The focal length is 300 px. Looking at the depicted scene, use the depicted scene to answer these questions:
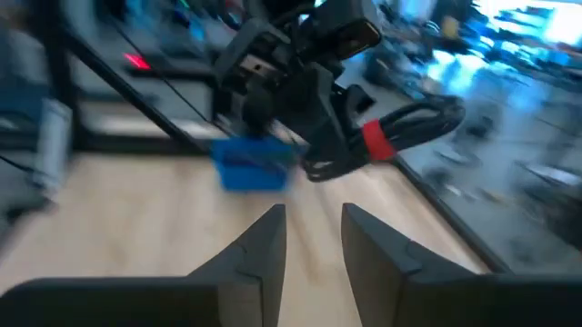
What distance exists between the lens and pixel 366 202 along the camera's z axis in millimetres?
611

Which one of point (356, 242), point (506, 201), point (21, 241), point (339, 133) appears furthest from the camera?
point (506, 201)

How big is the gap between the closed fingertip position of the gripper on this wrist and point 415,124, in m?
0.13

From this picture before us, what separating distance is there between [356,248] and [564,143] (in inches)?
165.60

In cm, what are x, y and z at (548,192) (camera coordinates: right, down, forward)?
(215.8, 21.6, 242.0)

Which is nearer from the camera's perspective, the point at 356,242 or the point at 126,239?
the point at 356,242

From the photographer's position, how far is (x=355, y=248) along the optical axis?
89 mm

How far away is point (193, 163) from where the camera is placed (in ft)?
2.07

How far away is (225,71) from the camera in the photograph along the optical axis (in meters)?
0.22

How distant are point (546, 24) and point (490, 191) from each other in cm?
249.6

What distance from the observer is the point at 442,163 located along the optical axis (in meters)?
2.87

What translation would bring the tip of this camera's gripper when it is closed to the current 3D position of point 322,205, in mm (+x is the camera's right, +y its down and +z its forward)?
(55, 59, 469)

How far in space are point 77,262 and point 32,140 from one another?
0.36 metres

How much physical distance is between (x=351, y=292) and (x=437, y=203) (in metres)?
0.33

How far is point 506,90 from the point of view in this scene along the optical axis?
12.369 ft

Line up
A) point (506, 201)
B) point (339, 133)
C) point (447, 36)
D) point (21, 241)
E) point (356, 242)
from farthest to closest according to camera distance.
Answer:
point (447, 36) > point (506, 201) > point (21, 241) > point (339, 133) > point (356, 242)

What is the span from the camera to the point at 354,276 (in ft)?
0.30

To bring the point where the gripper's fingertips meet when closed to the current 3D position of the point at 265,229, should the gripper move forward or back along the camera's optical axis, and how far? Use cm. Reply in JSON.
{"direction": "back", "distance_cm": 2.9}

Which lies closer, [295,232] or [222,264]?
[222,264]

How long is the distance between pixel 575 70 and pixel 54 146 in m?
4.82

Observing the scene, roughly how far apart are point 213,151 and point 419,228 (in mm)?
457

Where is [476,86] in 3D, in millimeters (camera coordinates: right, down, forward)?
(2557, -1079, 3969)

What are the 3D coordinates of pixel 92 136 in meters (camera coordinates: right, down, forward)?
(-0.421, -0.063, 0.625)

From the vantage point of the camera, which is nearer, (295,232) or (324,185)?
(295,232)

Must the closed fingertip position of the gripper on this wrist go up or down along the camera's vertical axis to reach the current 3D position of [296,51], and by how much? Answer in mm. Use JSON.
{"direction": "up", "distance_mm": 111}

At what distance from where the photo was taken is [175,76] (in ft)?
3.33

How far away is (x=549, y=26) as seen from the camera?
3.47 meters
